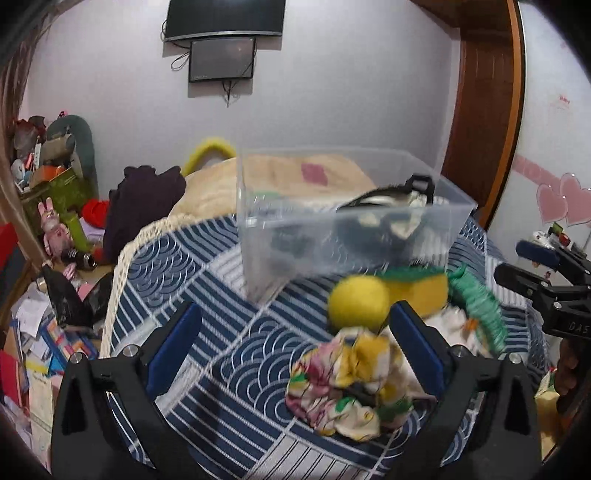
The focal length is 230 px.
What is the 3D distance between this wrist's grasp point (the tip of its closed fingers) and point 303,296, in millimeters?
63

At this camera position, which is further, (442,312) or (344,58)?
(344,58)

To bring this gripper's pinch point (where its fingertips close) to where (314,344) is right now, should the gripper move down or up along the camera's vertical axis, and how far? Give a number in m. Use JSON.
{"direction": "down", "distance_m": 0.047}

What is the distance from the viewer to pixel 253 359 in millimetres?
148

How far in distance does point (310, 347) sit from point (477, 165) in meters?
2.199

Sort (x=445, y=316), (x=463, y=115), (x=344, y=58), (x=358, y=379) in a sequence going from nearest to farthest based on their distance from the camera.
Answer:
(x=358, y=379), (x=445, y=316), (x=344, y=58), (x=463, y=115)

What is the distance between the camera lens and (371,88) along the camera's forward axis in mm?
1373

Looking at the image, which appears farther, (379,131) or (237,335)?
(379,131)

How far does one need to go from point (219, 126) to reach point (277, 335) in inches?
57.31

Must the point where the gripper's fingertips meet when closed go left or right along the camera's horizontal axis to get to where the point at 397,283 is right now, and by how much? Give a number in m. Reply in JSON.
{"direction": "right", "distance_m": 0.074}

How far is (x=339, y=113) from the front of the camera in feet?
4.756

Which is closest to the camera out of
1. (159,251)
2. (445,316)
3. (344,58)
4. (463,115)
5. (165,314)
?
(445,316)

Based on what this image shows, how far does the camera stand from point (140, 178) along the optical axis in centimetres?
62.4

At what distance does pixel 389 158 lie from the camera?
311 mm

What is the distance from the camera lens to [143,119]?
1066 mm

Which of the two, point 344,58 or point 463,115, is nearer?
point 344,58

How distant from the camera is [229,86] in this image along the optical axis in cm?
114.4

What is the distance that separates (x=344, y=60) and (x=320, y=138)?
0.634 meters

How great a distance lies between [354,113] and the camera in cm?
147.3

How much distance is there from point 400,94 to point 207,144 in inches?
61.37

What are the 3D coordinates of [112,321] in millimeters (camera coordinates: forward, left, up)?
(152, 175, -79)

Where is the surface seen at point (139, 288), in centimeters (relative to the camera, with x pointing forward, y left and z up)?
(18.3, 15.6, -5.0)

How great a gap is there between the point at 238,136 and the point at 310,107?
52.9 cm

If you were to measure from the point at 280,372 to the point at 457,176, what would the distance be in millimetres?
2336

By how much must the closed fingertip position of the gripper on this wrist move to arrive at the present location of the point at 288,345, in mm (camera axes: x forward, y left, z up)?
(30, 5, -46)

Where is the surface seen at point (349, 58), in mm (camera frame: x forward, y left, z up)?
(1200, -385, 1279)

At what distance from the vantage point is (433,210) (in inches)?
7.14
